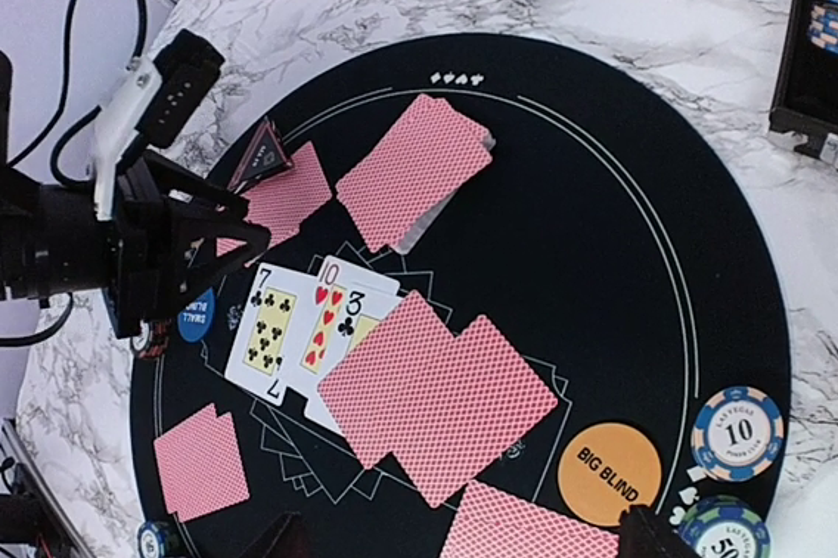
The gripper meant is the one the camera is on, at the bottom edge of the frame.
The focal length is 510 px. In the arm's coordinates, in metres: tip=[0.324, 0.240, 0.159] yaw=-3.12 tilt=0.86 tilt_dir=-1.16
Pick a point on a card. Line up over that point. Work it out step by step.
Card: at (281, 312)
Where the gripper would land: (588, 484)
Offset right in the picture ~ -0.197 m
Offset up in the picture ~ 0.107 m
Picture right, in the arm's axes = (cos(yaw), sin(yaw)) = (cos(-3.12), sin(-3.12)) = (-1.000, -0.022)
Picture up, in the arm's axes = (-sin(yaw), cos(yaw)) = (0.022, -1.000)
Move = offset right * picture right + offset up * picture up = -0.197 * (-1.000, -0.022) + 0.107 * (0.022, -1.000) = (0.199, -0.103) m
New position = tip + move = (0.324, 0.240) + (0.199, -0.103) = (0.523, 0.137) m
Distance to move = sqrt(0.199**2 + (-0.103)**2) = 0.224 m
Lined up to begin with (within 0.02 m)? 0.224 >= 0.02, so no
